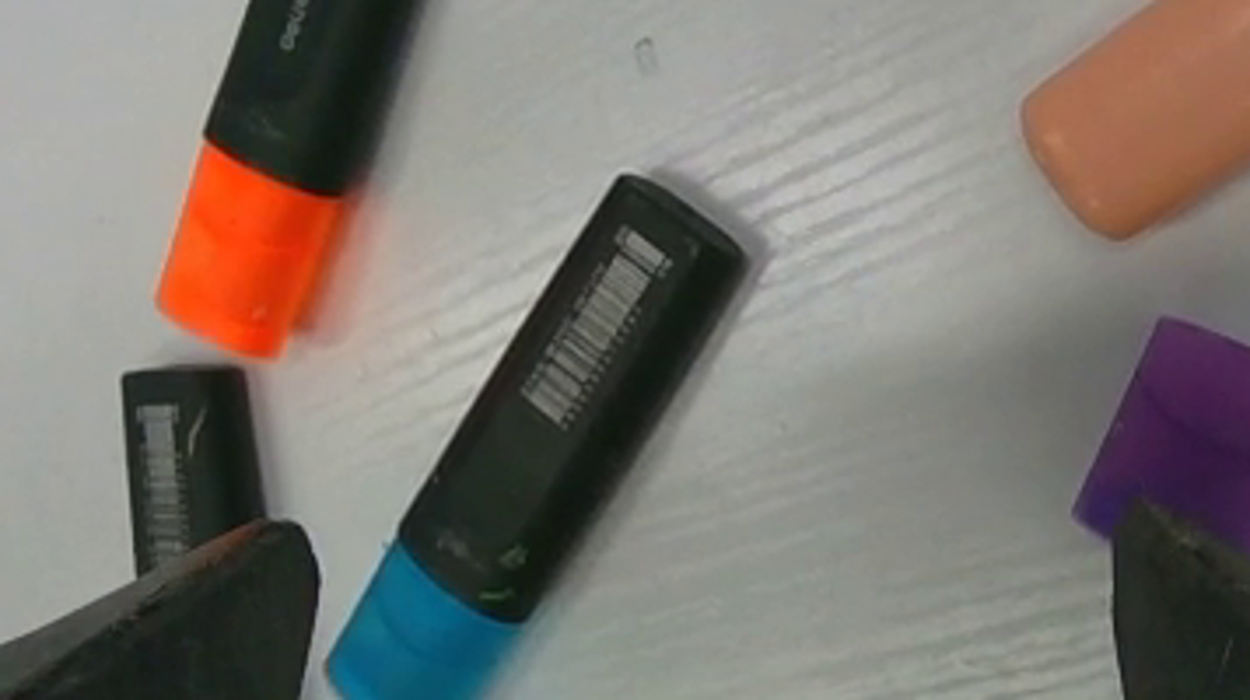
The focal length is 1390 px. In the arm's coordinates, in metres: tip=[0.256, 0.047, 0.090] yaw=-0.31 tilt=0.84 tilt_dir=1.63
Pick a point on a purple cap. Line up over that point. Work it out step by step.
Purple cap: at (1220, 435)
Where the gripper would land: (894, 445)
Gap right in the picture ≈ 0.048 m
Gap up in the picture ≈ 0.006 m
Picture right, in the arm's axes = (cos(yaw), sin(yaw)) = (cos(-0.31), sin(-0.31)) = (0.952, -0.305)
Picture up, in the arm's axes = (-sin(yaw), cos(yaw)) = (0.305, 0.952)
Move = gap right * picture right + gap up * picture up = 0.048 * (0.952, -0.305) + 0.006 * (0.305, 0.952) = (0.048, -0.009) m
Goal = tip + move = (0.256, 0.047) + (0.048, -0.009) = (0.304, 0.038) m
Length of the move = sqrt(0.048^2 + (-0.009)^2) = 0.049 m
Lined up to begin with (within 0.02 m)? 0.049 >= 0.02, so no
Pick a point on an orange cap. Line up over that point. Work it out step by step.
Orange cap: at (253, 236)
Where the gripper would land: (894, 445)
Gap right in the picture ≈ -0.105 m
Gap up in the picture ≈ 0.033 m
Picture right, in the arm's axes = (cos(yaw), sin(yaw)) = (cos(-0.31), sin(-0.31)) = (0.952, -0.305)
Picture up, in the arm's axes = (-sin(yaw), cos(yaw)) = (0.305, 0.952)
Move = gap right * picture right + gap up * picture up = -0.105 * (0.952, -0.305) + 0.033 * (0.305, 0.952) = (-0.090, 0.063) m
Goal = tip + move = (0.256, 0.047) + (-0.090, 0.063) = (0.166, 0.110) m
Length of the move = sqrt((-0.090)^2 + 0.063^2) = 0.110 m
Lined up to begin with (within 0.02 m)? 0.110 >= 0.02, so no
